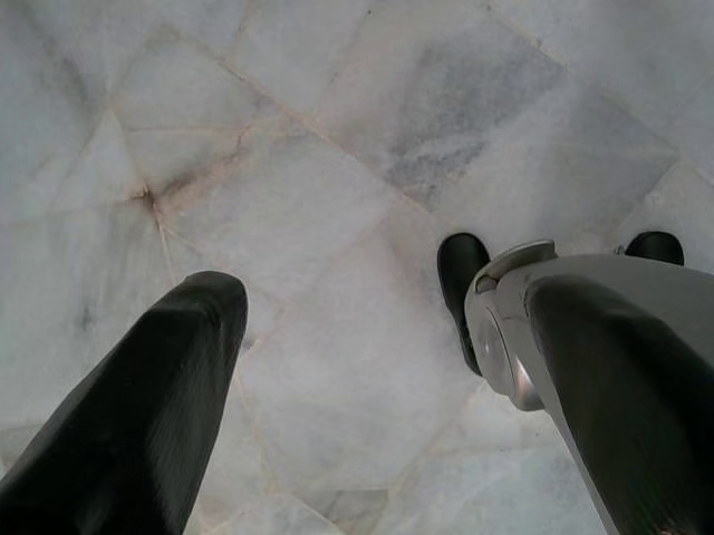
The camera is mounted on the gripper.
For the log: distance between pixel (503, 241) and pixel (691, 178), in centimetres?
The distance is about 25 centimetres.
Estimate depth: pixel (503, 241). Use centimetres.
Roughly 60 centimetres from the viewpoint.
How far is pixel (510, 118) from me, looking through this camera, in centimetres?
Around 59 centimetres.
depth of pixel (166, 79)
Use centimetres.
It's about 63 centimetres away.
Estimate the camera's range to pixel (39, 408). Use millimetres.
715 millimetres from the camera.
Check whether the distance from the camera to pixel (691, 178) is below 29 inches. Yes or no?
yes
